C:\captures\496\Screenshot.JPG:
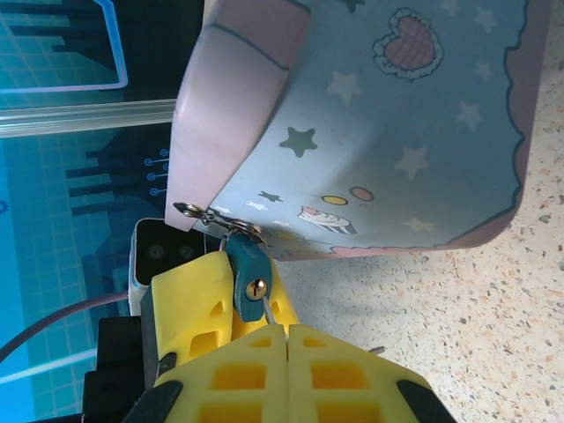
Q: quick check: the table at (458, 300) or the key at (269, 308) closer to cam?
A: the key
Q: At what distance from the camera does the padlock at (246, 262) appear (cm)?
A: 11.7 cm
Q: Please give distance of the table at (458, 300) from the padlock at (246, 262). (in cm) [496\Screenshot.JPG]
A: 12.1 cm
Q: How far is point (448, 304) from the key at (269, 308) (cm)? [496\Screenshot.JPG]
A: 11.1 cm
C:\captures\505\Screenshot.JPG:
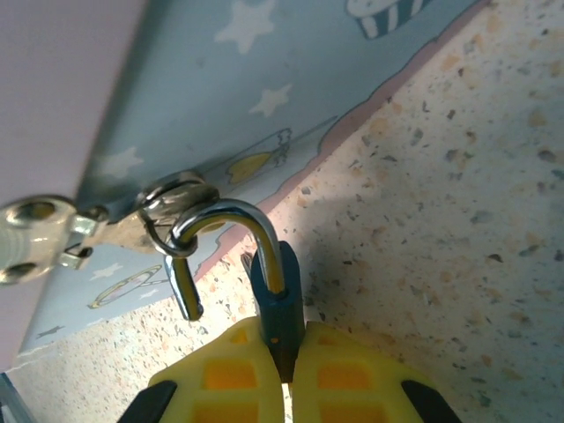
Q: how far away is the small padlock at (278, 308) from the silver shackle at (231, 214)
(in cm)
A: 2.4 cm
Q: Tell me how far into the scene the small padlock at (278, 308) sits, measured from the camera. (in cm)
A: 7.4 cm
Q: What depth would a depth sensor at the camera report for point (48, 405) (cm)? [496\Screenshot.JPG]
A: 62.5 cm
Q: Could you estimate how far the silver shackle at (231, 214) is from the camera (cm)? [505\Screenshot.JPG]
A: 6.5 cm
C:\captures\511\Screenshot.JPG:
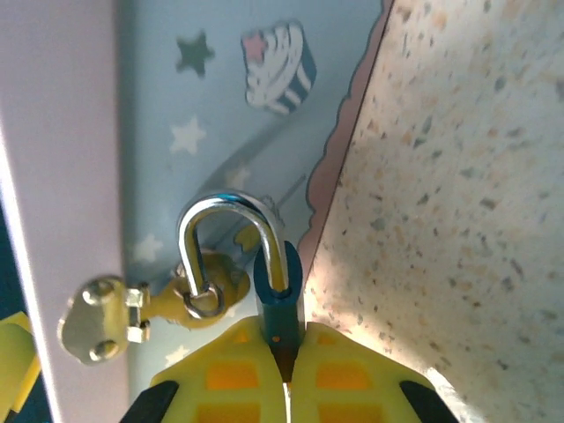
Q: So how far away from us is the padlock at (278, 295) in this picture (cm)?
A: 7.6 cm
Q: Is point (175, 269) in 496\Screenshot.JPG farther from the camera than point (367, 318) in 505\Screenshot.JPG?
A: yes
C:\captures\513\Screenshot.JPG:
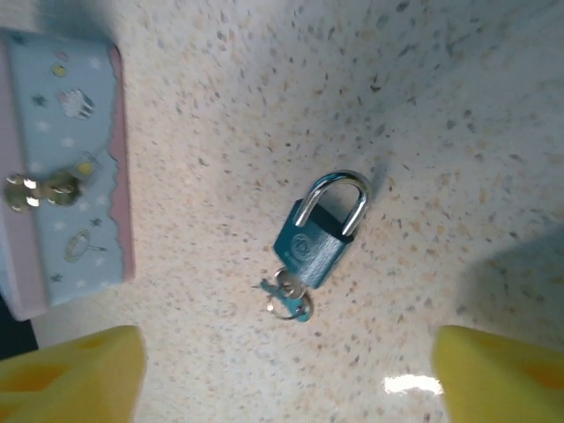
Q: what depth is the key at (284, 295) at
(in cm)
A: 14.9 cm
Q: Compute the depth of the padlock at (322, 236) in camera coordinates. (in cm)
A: 11.8 cm
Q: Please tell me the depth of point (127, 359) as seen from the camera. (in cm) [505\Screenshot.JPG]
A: 19.4 cm
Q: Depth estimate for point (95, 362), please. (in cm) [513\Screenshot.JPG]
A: 7.2 cm
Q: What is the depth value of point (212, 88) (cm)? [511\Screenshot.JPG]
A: 6.5 cm
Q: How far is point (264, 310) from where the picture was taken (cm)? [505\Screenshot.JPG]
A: 7.5 cm
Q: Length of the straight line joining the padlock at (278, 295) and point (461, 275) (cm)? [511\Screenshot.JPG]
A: 4.1 cm
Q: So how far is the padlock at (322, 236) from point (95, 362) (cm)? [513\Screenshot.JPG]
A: 7.4 cm
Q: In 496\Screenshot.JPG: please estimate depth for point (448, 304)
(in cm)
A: 18.3 cm
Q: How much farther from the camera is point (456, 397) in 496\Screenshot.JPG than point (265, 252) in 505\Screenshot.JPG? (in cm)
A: 11.9 cm
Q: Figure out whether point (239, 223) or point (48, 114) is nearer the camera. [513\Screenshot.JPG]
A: point (239, 223)
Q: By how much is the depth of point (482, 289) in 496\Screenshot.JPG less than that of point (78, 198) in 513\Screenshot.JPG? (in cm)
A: 5.4 cm
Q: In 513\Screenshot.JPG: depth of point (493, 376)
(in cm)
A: 6.7 cm
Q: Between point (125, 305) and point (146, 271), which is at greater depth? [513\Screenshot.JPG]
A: point (125, 305)
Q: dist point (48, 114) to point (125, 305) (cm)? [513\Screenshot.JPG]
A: 16.7 cm
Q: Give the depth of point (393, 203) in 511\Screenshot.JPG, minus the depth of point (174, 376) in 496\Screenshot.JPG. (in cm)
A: 2.1 cm
